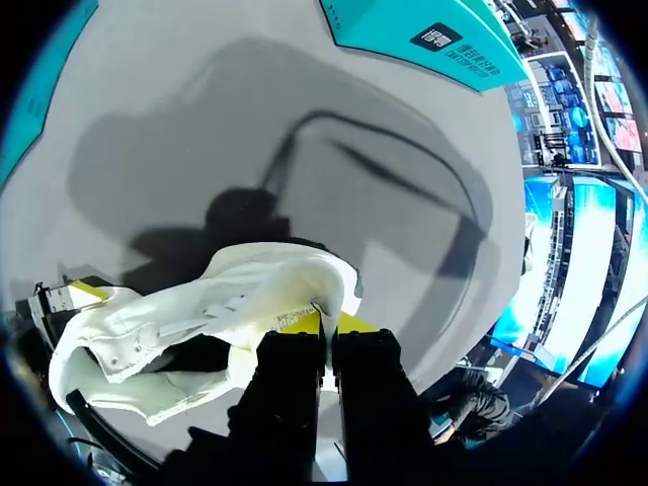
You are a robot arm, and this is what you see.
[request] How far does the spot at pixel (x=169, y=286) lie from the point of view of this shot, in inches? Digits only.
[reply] 5.9
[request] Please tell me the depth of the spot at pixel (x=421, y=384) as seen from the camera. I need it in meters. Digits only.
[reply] 0.319
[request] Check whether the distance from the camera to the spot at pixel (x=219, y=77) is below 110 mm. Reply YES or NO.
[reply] NO
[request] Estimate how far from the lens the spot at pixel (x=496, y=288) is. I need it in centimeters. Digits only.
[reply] 39.9
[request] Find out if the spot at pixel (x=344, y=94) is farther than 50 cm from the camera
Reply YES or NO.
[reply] NO
